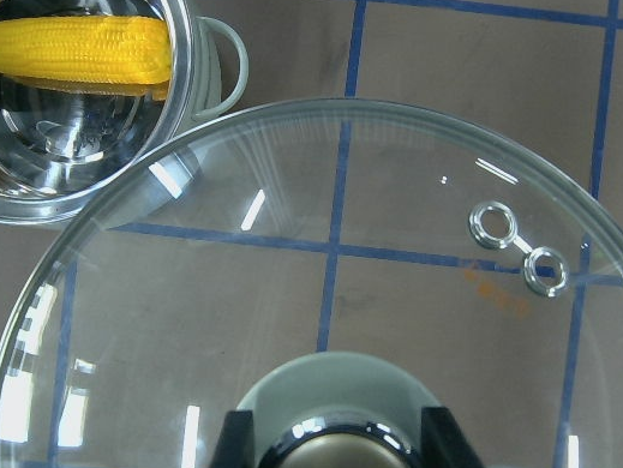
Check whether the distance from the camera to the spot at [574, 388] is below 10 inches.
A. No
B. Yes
A

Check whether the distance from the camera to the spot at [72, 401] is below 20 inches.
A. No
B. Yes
B

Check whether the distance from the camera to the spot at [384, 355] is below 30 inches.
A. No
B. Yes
B

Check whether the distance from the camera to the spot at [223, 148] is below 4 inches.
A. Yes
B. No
B

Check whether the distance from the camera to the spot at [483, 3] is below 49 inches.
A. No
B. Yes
B

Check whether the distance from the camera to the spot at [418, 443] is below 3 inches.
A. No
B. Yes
A

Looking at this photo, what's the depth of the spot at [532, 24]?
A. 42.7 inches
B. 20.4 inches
B

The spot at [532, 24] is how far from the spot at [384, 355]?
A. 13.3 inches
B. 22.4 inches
A

